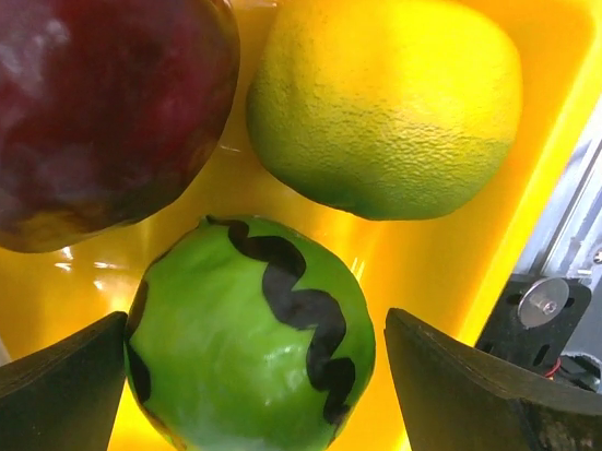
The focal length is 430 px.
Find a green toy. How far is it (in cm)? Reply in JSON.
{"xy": [251, 346], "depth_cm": 10.1}
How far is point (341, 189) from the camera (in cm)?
10.7
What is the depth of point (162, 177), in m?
0.093
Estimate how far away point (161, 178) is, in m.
0.093
